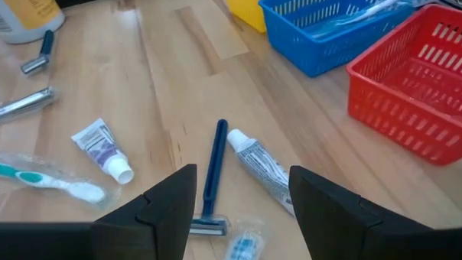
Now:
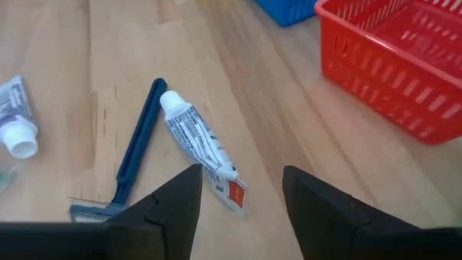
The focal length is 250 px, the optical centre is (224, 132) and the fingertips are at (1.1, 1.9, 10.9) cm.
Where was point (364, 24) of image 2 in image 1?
[376, 77]
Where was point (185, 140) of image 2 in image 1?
[259, 166]
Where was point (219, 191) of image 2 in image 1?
[288, 203]
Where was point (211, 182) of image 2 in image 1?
[283, 196]
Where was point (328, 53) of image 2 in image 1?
[354, 100]
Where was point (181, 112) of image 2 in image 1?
[249, 145]
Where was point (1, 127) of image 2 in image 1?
[106, 160]
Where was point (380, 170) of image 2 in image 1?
[405, 186]
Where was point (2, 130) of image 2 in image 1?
[108, 162]
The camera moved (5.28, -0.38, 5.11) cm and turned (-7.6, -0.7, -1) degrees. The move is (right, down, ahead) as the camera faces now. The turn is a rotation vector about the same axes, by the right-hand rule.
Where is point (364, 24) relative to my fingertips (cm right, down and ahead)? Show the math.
Same point in image 1: (376, 77)
Lens distortion: small
With the camera's turn undone = (376, 77) rotated by (7.6, 0.7, 1) degrees = (388, 43)
Shift in x = 388 − 364 = 24 px
Pixels from centre = 388 − 224 = 164 px
Depth = (focal length × move right − pixels from centre × move ahead) ÷ shift = (250 × 5.28 − 164 × 5.11) ÷ 24 = (1320 − 838.04) ÷ 24 = 481.96 ÷ 24 = 20.1 cm
Right of the camera = (x − centre x) × depth ÷ focal length = (364 − 224) × 20.1 ÷ 250 = 11.3 cm
Down from the camera = (y − centre y) × depth ÷ focal length = (24 − 132) × 20.1 ÷ 250 = -8.7 cm
Offset = (right, down, depth) − fingertips = (11.3, -8.7, 20.1) − (1.1, 1.9, 10.9) = (10.2, -10.6, 9.2) cm
If I closed now, would that point be between the fingertips? no
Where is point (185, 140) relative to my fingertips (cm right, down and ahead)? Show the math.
Same point in image 1: (259, 166)
Lens distortion: small
With the camera's turn undone = (259, 166) rotated by (7.6, 0.7, 1) degrees = (261, 133)
Shift in x = 261 − 185 = 76 px
Pixels from centre = 261 − 224 = 37 px
Depth = (focal length × move right − pixels from centre × move ahead) ÷ shift = (250 × 5.28 − 37 × 5.11) ÷ 76 = (1320 − 189.07) ÷ 76 = 1130.93 ÷ 76 = 14.9 cm
Right of the camera = (x − centre x) × depth ÷ focal length = (185 − 224) × 14.9 ÷ 250 = -2.3 cm
Down from the camera = (y − centre y) × depth ÷ focal length = (140 − 132) × 14.9 ÷ 250 = 0.5 cm
Offset = (right, down, depth) − fingertips = (-2.3, 0.5, 14.9) − (1.1, 1.9, 10.9) = (-3.4, -1.4, 4.0) cm
If I closed now, would that point be between the fingertips? no
